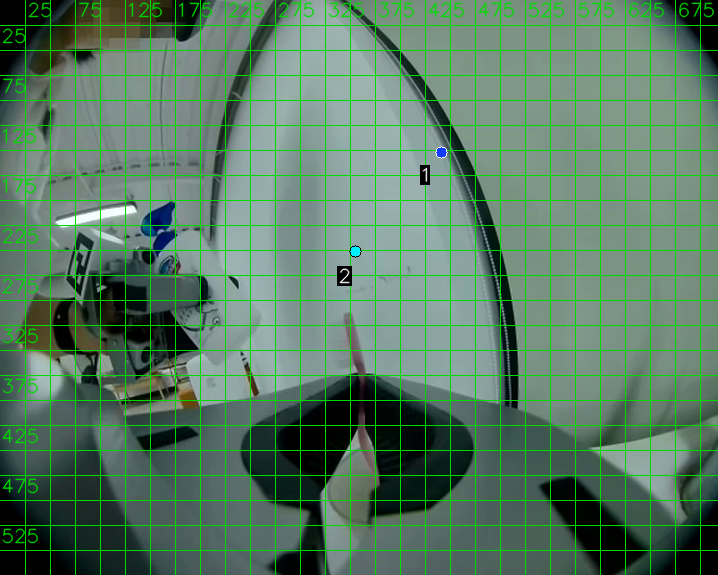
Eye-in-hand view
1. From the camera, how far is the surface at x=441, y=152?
I'd say 21.7 centimetres.
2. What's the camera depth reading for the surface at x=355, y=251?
It's roughly 23.5 centimetres from the lens.
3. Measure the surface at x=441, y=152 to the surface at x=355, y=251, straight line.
It comes to 19.1 centimetres.
